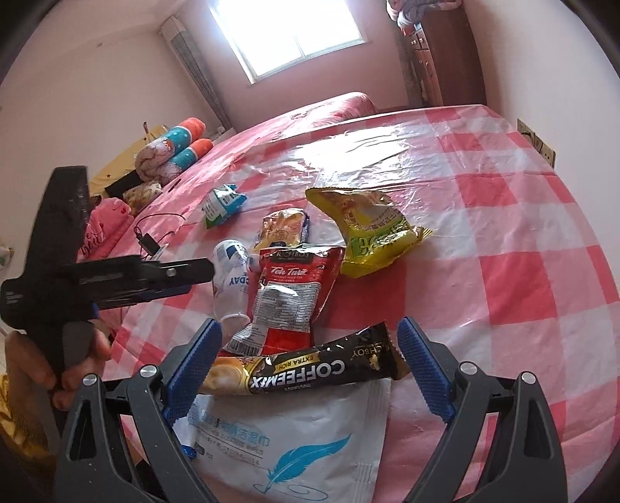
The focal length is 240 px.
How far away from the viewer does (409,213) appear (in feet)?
0.664

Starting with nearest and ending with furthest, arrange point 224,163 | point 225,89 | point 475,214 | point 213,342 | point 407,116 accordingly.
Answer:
point 213,342 → point 475,214 → point 407,116 → point 224,163 → point 225,89

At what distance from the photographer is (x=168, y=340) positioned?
219 mm

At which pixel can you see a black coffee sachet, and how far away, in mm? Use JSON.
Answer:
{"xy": [310, 369], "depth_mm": 118}

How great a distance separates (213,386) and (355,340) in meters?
0.094

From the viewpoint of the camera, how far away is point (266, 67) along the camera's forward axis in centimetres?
216.1

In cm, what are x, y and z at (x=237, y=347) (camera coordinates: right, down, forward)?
(-5.3, 6.5, 15.5)

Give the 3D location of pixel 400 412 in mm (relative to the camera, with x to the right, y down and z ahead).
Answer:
(49, 86, 105)

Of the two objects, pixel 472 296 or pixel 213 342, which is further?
pixel 472 296

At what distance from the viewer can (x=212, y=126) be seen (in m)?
2.577

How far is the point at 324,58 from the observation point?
1.865 m

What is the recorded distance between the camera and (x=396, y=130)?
0.328m

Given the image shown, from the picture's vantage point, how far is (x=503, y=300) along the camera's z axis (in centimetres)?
11.6

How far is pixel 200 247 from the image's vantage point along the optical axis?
0.322m

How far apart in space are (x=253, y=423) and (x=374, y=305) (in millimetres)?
110

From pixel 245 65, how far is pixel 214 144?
3.717ft

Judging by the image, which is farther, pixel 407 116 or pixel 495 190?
pixel 407 116

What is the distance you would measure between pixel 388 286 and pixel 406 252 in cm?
3.3

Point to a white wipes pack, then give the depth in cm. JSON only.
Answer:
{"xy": [291, 437], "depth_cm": 9.7}

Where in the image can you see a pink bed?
[310, 112]
